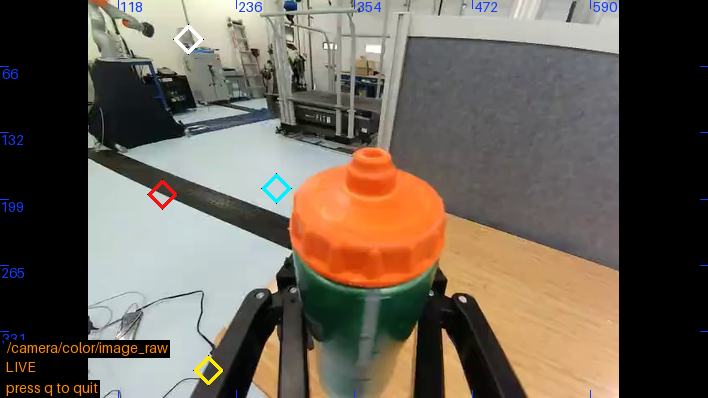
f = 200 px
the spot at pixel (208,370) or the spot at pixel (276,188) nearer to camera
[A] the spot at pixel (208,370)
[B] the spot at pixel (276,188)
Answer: A
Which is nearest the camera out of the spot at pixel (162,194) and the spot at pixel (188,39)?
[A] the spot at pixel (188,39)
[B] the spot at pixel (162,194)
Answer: B
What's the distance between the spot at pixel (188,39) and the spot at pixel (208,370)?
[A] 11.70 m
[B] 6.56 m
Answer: B
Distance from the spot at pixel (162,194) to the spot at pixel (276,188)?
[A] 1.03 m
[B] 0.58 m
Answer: A
